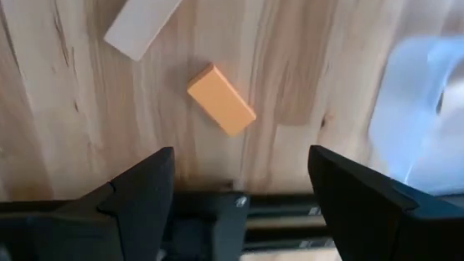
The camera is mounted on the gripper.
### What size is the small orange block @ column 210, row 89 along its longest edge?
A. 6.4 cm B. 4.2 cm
A.

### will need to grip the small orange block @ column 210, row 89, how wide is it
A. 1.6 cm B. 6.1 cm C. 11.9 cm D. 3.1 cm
D.

